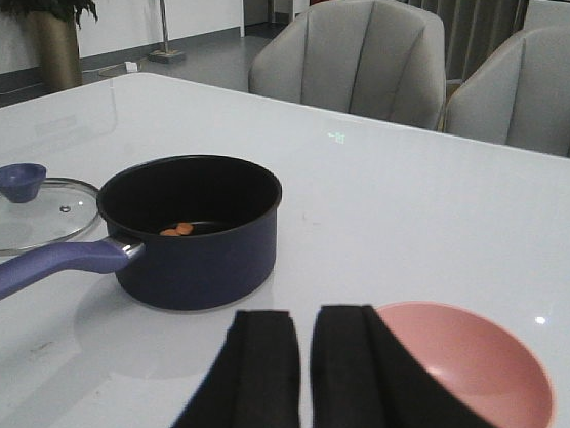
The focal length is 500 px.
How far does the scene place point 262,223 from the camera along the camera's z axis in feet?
1.447

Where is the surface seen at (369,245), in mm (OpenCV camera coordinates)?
(94, 35, 561)

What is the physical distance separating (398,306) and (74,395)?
25.0 centimetres

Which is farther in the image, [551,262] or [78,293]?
[551,262]

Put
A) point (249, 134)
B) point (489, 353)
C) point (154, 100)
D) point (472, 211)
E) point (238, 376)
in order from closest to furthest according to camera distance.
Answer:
point (238, 376)
point (489, 353)
point (472, 211)
point (249, 134)
point (154, 100)

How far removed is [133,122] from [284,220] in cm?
42.5

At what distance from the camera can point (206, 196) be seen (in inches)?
22.63

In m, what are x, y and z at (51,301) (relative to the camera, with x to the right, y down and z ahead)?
(-0.214, 0.080, 0.473)

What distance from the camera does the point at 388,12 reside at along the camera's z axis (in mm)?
1177

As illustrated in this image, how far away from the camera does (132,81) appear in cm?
111.8

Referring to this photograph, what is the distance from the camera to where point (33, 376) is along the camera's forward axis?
0.396 meters

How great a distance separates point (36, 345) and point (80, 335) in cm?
3.4

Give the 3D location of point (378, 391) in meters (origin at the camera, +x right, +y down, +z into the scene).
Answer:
(0.015, 0.029, 0.083)

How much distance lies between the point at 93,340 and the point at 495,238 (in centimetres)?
43.9

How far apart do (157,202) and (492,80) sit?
30.83 inches

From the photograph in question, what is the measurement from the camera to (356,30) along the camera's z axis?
47.98 inches

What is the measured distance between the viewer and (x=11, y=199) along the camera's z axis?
22.37 inches

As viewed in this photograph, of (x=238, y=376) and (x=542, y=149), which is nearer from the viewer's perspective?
(x=238, y=376)

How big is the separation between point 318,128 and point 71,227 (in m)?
0.462

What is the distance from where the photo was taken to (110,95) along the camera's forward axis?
3.357ft

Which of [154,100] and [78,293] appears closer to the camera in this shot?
[78,293]

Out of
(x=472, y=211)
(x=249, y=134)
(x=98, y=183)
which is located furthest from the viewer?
(x=249, y=134)

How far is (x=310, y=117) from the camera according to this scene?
945mm
